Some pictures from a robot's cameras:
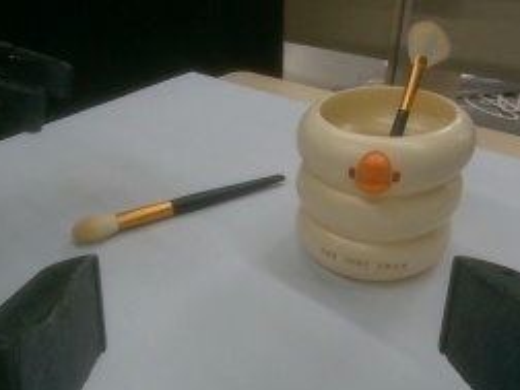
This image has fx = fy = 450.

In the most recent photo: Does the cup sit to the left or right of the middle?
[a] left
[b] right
[b] right
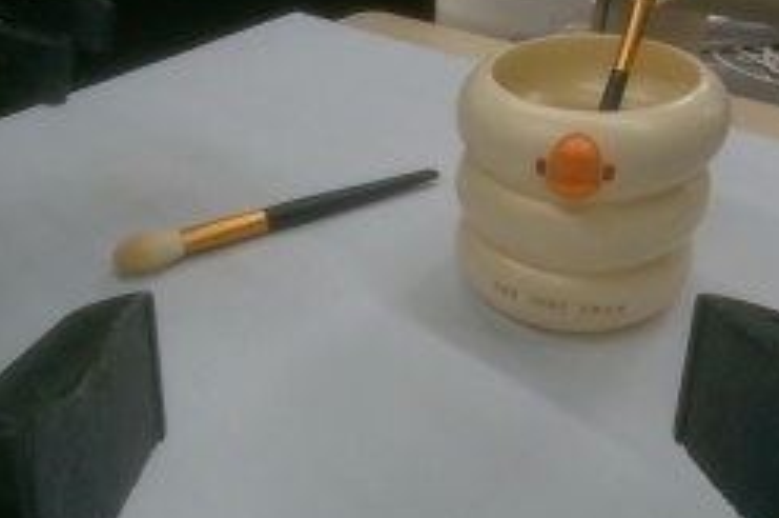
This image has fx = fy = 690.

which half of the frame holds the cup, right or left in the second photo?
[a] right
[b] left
[a] right
